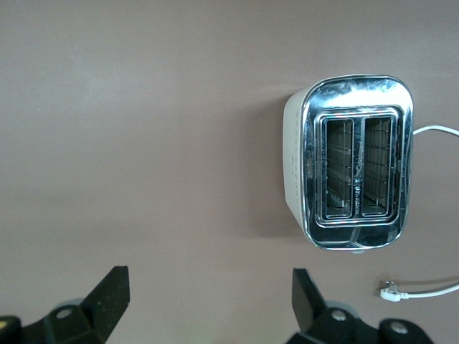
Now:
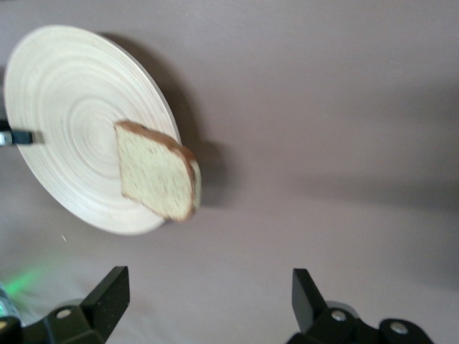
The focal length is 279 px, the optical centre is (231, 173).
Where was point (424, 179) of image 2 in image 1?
[225, 170]
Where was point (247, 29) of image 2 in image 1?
[123, 94]
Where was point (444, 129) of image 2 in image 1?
[227, 143]
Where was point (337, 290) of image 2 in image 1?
[195, 255]
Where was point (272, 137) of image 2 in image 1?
[142, 154]
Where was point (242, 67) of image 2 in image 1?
[121, 114]
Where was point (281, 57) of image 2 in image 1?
[143, 109]
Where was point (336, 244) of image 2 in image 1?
[189, 219]
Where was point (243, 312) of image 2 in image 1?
[134, 295]
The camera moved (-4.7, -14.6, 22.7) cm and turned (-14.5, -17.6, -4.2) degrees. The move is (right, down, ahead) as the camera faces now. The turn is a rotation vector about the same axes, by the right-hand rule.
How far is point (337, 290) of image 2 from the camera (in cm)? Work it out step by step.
Match in image 1: (195, 255)
Lens distortion: small
Corrected for the turn = (195, 255) rotated by (14.5, 17.6, 4.2) degrees = (278, 182)
Shift in y = 182 - 290 = -108 px
Pixels from centre = 182 - 173 = 9 px
Depth = (focal length × move down - pixels from centre × move ahead) / shift = (279 × (-14.6) - 9 × 22.7) / (-108) = (-4073.4 - 204.3) / (-108) = -4277.7 / (-108) = 39.6 cm
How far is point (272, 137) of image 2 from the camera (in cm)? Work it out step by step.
Match in image 1: (142, 154)
Lens distortion: small
Corrected for the turn = (142, 154) rotated by (14.5, 17.6, 4.2) degrees = (233, 79)
Shift in y = 79 - 137 = -58 px
Pixels from centre = 79 - 173 = -94 px
Depth = (focal length × move down - pixels from centre × move ahead) / shift = (279 × (-14.6) - (-94) × 22.7) / (-58) = (-4073.4 - (-2133.8)) / (-58) = -1939.6 / (-58) = 33.4 cm
